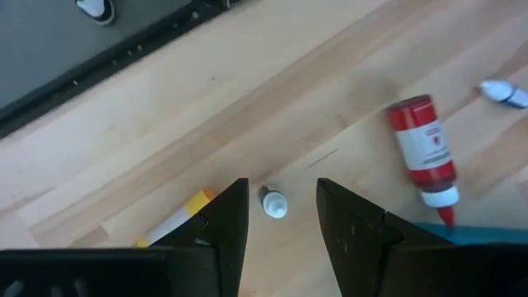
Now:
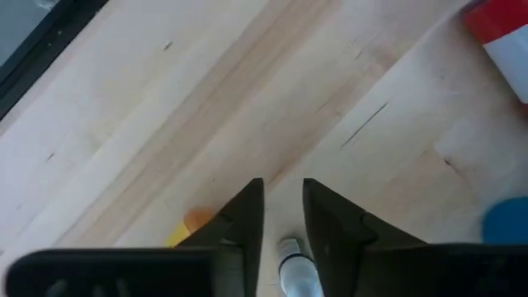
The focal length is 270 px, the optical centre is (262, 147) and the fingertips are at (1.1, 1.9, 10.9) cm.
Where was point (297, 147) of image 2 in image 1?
[279, 162]
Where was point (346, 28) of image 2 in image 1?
[325, 98]
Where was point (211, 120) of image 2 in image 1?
[229, 133]
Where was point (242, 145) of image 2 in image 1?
[245, 153]
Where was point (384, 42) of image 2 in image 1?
[344, 113]
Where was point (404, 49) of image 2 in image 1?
[354, 120]
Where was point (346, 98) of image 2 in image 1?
[317, 140]
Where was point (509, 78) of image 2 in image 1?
[405, 154]
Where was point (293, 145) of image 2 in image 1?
[276, 161]
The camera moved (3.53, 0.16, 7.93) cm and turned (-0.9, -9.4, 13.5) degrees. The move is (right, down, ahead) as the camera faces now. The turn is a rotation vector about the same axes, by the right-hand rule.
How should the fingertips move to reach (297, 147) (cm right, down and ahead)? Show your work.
In image 1: (279, 162)
Lens distortion: small
Corrected for the turn = (279, 162) rotated by (0.9, 9.4, -13.5) degrees = (327, 148)
Disparity in x = 327 - 297 = 30 px
Pixels from centre = 327 - 262 = 65 px
Depth = (focal length × move right - pixels from centre × move ahead) / disparity = (270 × 3.53 - 65 × 7.93) / 30 = (953.1 - 515.45) / 30 = 437.65 / 30 = 14.6 cm
Right of the camera = (x - centre x) × depth / focal length = (297 - 262) × 14.6 / 270 = 1.9 cm
Down from the camera = (y - centre y) × depth / focal length = (147 - 147) × 14.6 / 270 = 0.0 cm
Offset = (right, down, depth) - fingertips = (1.9, 0.0, 14.6) - (1.1, 1.9, 10.9) = (0.8, -1.9, 3.7) cm
If I closed now, would that point be between the fingertips? no
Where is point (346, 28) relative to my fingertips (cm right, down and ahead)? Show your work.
In image 1: (325, 98)
Lens distortion: small
Corrected for the turn = (325, 98) rotated by (0.9, 9.4, -13.5) degrees = (359, 72)
Disparity in y = 72 - 28 = 44 px
Pixels from centre = 72 - 147 = -75 px
Depth = (focal length × move down - pixels from centre × move ahead) / disparity = (270 × 0.16 - (-75) × 7.93) / 44 = (43.2 - (-594.75)) / 44 = 637.95 / 44 = 14.5 cm
Right of the camera = (x - centre x) × depth / focal length = (346 - 262) × 14.5 / 270 = 4.5 cm
Down from the camera = (y - centre y) × depth / focal length = (28 - 147) × 14.5 / 270 = -6.4 cm
Offset = (right, down, depth) - fingertips = (4.5, -6.4, 14.5) - (1.1, 1.9, 10.9) = (3.4, -8.3, 3.6) cm
If I closed now, would that point be between the fingertips? no
